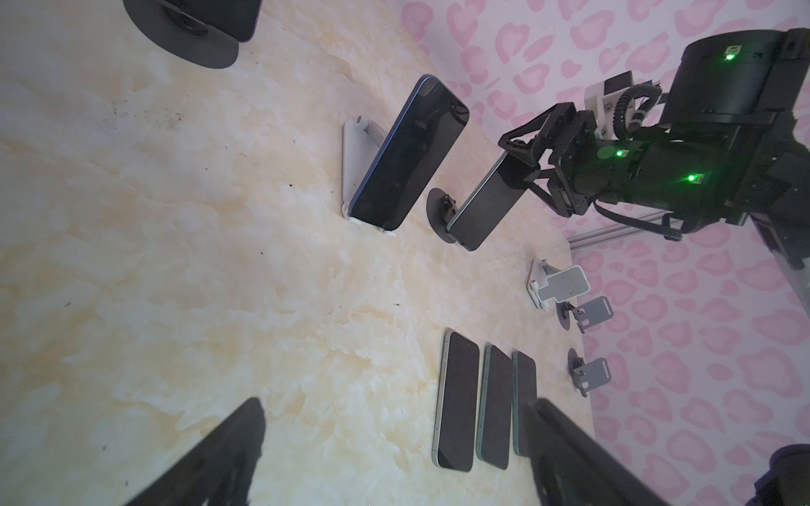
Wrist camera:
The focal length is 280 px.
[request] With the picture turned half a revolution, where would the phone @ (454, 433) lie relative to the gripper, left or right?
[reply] left
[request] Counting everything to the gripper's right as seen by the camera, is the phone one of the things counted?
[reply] yes
